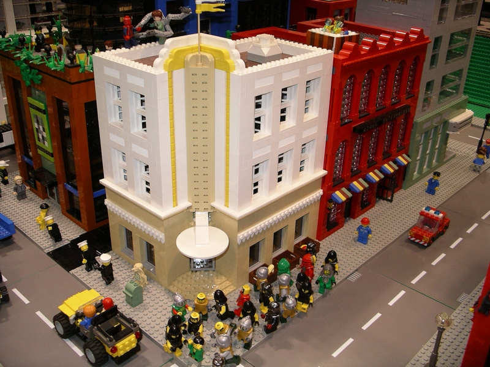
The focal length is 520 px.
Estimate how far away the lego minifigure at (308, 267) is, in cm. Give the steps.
Edges: (311, 254), (309, 279)
Real size ≈ 3.4 cm
Size in pixels = √((311 − 309)² + (279 − 254)²) = 25 px
Distance = focal length × real size ÷ size in pixels = 520 × 3.4 ÷ 25 = 70.7 cm
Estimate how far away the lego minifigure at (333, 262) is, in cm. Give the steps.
Edges: (332, 249), (335, 274)
Real size ≈ 3.4 cm
Size in pixels = √((335 − 332)² + (274 − 249)²) = 25 px
Distance = focal length × real size ÷ size in pixels = 520 × 3.4 ÷ 25 = 70.7 cm
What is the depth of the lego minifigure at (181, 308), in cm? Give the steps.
Edges: (173, 297), (192, 310)
Real size ≈ 2.8 cm
Size in pixels = √((192 − 173)² + (310 − 297)²) = 23 px
Distance = focal length × real size ÷ size in pixels = 520 × 2.8 ÷ 23 = 63.3 cm
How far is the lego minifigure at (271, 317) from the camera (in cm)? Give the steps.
Edges: (274, 301), (270, 332)
Real size ≈ 3.8 cm
Size in pixels = √((274 − 270)² + (332 − 301)²) = 31 px
Distance = focal length × real size ÷ size in pixels = 520 × 3.8 ÷ 31 = 63.7 cm
